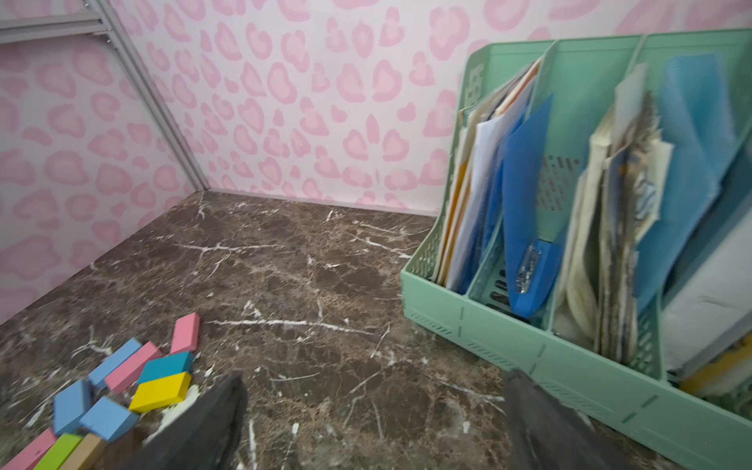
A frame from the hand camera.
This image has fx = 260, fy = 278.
**Determine the lateral and vertical displacement of the end effector required to align it with the yellow block located at (x=163, y=392) in the gripper's own frame.**
Translate 10.8in to the left and 9.2in down.

**Should the TCP slide left or right to align with the blue brick located at (x=173, y=364)?**
Left.

**Tool tip moves 10in along its heading. Still short of the blue brick located at (x=173, y=364) afterwards?**
no

**I want to know how far the yellow block located at (x=163, y=392) is from the camera.**
13.4in from the camera.

